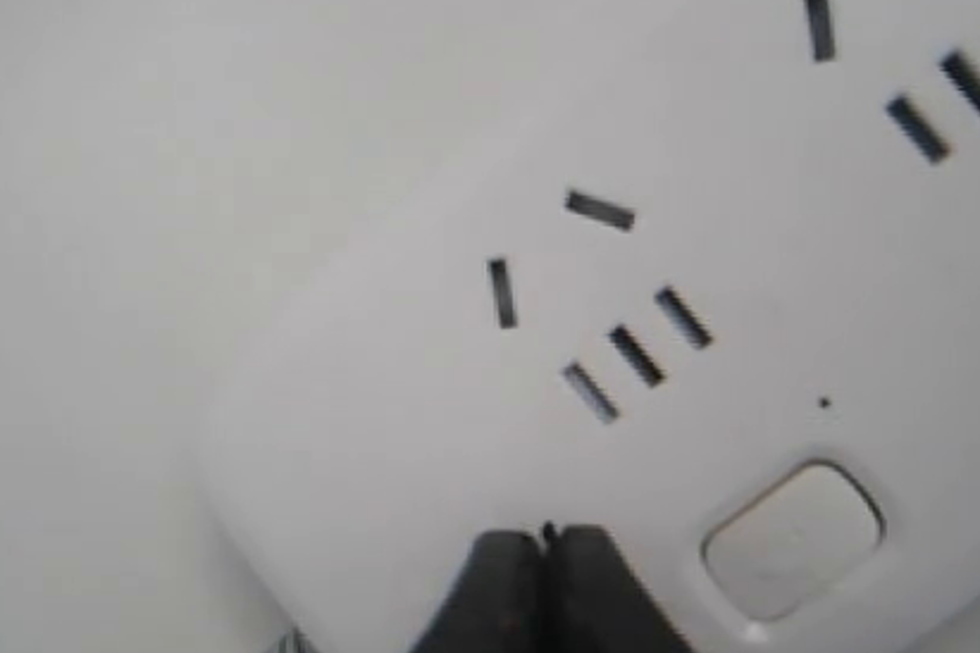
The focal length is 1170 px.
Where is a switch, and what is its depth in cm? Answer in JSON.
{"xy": [811, 530], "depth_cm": 11.6}
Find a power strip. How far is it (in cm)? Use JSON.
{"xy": [907, 249], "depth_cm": 11.1}
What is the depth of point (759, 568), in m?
0.117
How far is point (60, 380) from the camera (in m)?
0.157
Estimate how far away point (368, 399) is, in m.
0.121
